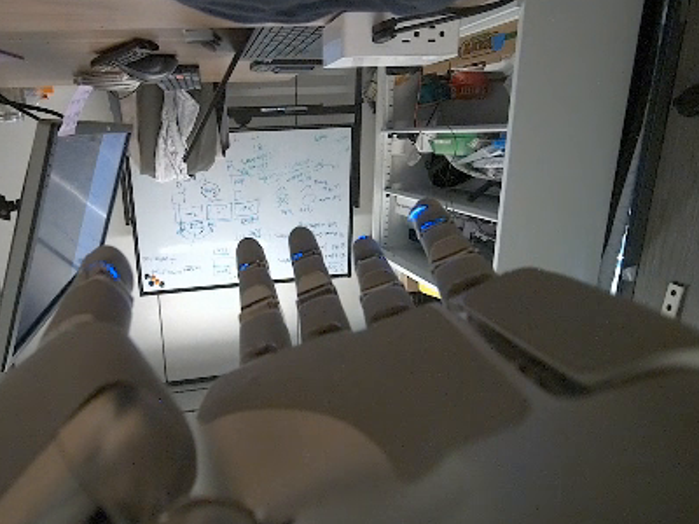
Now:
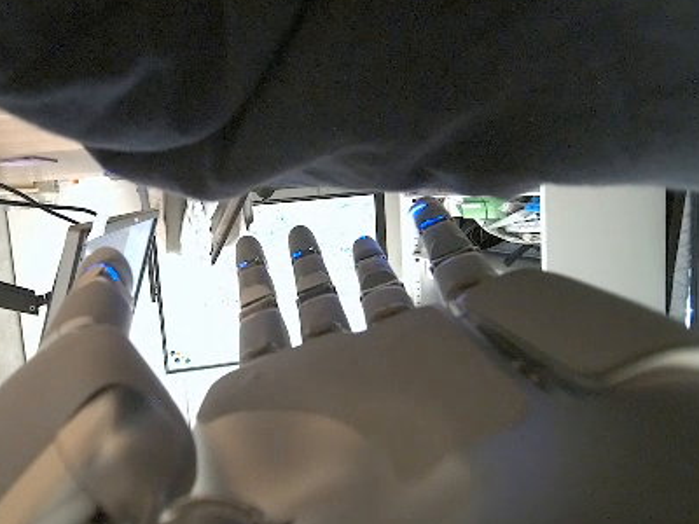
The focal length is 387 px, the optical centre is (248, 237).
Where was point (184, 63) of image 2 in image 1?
out of view
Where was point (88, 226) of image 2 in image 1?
[57, 121]
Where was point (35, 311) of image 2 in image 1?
[6, 216]
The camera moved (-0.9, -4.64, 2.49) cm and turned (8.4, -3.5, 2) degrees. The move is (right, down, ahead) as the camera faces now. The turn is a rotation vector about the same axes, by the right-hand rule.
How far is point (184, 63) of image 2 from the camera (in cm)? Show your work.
Same point in image 1: out of view, so can't triangulate
Depth ≈ 6.2 cm
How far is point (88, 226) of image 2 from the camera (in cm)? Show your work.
Same point in image 1: (57, 121)
Lens distortion: small, but non-square pixels can throw off triangulation
Depth ≈ 55.8 cm
